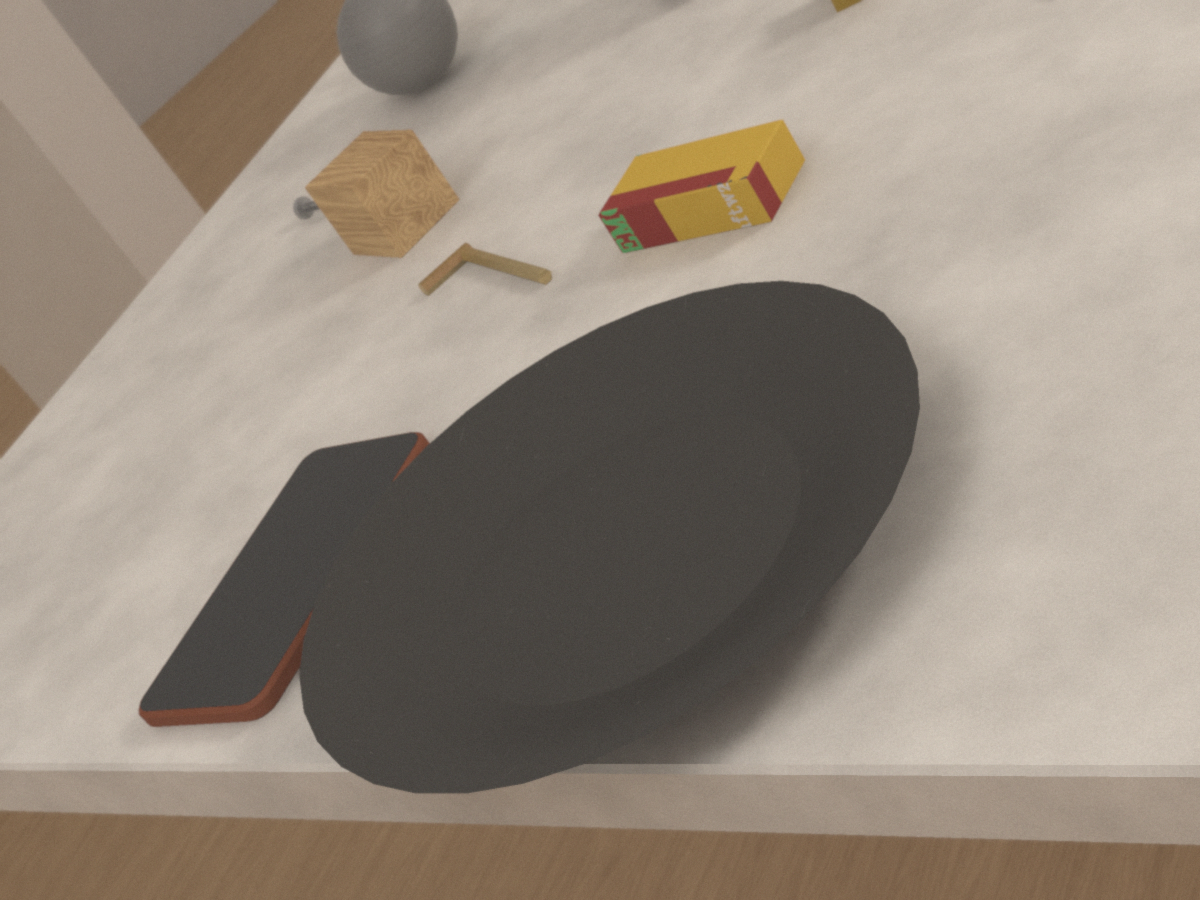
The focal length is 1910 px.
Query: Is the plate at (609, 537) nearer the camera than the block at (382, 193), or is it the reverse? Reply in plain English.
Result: That would be the plate.
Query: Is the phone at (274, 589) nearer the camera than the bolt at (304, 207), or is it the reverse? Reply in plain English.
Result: That would be the phone.
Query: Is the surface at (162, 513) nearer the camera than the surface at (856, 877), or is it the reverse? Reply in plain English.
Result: That would be the surface at (162, 513).
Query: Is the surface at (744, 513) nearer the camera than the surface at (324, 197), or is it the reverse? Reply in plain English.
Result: That would be the surface at (744, 513).
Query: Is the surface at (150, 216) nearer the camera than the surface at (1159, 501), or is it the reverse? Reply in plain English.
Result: That would be the surface at (1159, 501).
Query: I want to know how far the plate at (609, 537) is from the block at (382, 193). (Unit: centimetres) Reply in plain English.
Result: Roughly 32.2 cm in a straight line.
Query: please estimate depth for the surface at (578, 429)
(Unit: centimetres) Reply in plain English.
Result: Its depth is about 68.4 cm.
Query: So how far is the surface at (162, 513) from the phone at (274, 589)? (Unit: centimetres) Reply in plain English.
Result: I get 14.1 cm.
